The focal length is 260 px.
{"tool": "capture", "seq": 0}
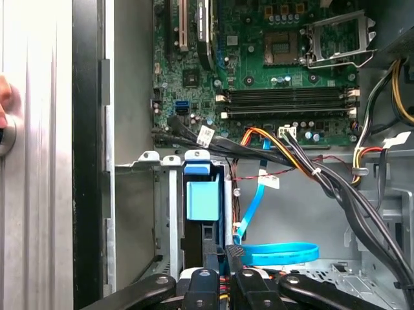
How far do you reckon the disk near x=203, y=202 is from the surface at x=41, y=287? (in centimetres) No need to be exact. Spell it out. Thirty-four centimetres.
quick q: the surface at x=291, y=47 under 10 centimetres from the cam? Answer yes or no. No.
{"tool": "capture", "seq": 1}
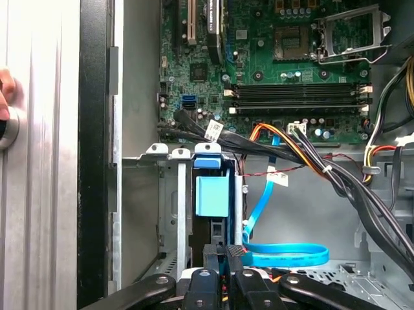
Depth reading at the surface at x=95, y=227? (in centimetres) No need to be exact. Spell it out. Sixteen centimetres.
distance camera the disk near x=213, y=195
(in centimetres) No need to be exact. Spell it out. Seventeen centimetres.
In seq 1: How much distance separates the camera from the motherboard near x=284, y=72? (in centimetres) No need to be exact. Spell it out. Thirty centimetres.
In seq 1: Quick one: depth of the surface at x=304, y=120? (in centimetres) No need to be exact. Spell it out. Twenty-nine centimetres.
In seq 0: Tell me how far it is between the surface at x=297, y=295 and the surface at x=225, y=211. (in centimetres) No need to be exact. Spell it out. Nine centimetres.
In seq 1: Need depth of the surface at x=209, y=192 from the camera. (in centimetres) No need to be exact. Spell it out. Seventeen centimetres.
